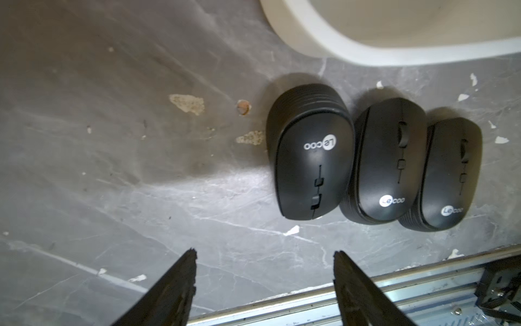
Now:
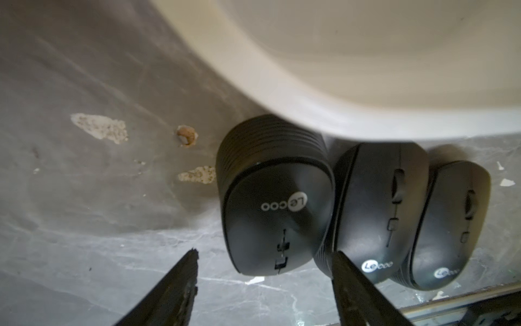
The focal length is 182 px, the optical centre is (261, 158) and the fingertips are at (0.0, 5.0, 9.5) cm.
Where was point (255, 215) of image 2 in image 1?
[299, 153]
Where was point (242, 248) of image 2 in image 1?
[287, 187]
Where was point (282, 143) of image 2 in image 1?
[316, 101]
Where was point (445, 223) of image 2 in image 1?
[445, 167]
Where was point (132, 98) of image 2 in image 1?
[210, 81]
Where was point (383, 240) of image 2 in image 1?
[395, 178]
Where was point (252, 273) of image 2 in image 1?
[293, 215]
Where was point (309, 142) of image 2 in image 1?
[335, 101]
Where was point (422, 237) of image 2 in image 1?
[428, 180]
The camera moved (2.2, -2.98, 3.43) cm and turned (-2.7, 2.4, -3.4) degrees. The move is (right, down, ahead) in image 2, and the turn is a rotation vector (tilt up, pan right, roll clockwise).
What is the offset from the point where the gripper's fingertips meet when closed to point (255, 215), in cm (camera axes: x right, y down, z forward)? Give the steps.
In image 1: (299, 153)
Lens distortion: small
Without the rotation = (299, 153) rotated by (2.7, -2.4, 3.4) degrees = (292, 147)
Parallax in y = 147 − 215 = -68 px
Pixels from centre = 147 − 158 = -11 px
Depth = (focal length × move down − pixels from centre × move ahead) ÷ parallax = (182 × (-2.98) − (-11) × 3.43) ÷ (-68) = (-542.36 − (-37.73)) ÷ (-68) = -504.63 ÷ (-68) = 7.4 cm
Right of the camera = (x − centre x) × depth ÷ focal length = (255 − 261) × 7.4 ÷ 182 = -0.2 cm
Down from the camera = (y − centre y) × depth ÷ focal length = (215 − 158) × 7.4 ÷ 182 = 2.3 cm
Offset = (right, down, depth) − fingertips = (-0.2, 2.3, 7.4) − (0.0, 5.0, 9.5) = (-0.2, -2.7, -2.1) cm
Between the fingers? no
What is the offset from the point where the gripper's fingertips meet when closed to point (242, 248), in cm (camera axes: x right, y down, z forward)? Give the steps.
In image 1: (287, 187)
Lens distortion: small
Without the rotation = (287, 187) rotated by (2.7, -2.4, 3.4) degrees = (278, 179)
Parallax in y = 179 − 248 = -69 px
Pixels from centre = 179 − 158 = 21 px
Depth = (focal length × move down − pixels from centre × move ahead) ÷ parallax = (182 × (-2.98) − 21 × 3.43) ÷ (-69) = (-542.36 − 72.03) ÷ (-69) = -614.39 ÷ (-69) = 8.9 cm
Right of the camera ≈ -0.9 cm
Down from the camera ≈ 4.1 cm
Offset = (right, down, depth) − fingertips = (-0.9, 4.1, 8.9) − (0.0, 5.0, 9.5) = (-0.9, -0.9, -0.6) cm
Between the fingers? maybe
